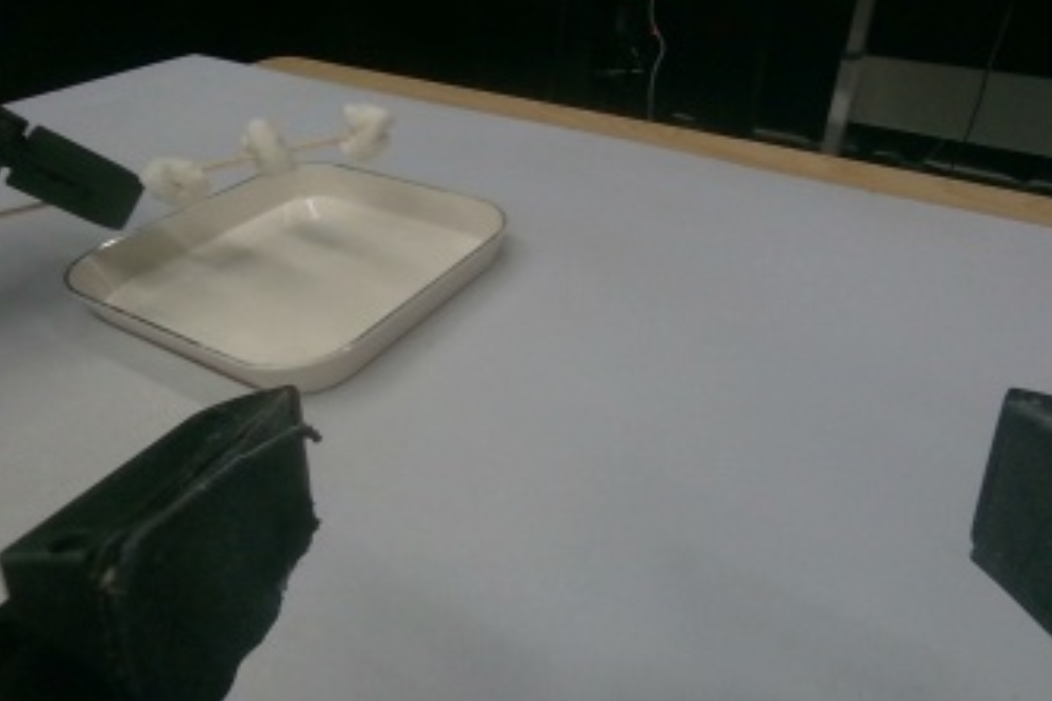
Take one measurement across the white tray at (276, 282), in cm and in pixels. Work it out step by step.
Real size ≈ 15.6 cm
Edge pixels: (155, 342), (478, 199)
Apparent size = √((478 − 155)² + (342 − 199)²) = 353 px
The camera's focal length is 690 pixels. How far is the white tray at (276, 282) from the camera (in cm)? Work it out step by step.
Distance = focal length × real size / apparent size = 690 × 15.6 / 353 = 30.5 cm
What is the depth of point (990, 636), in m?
0.178
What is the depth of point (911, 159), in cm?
162.7
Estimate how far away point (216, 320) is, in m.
0.287
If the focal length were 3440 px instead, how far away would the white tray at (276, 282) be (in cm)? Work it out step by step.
Distance = focal length × real size / apparent size = 3440 × 15.6 / 353 = 152.0 cm
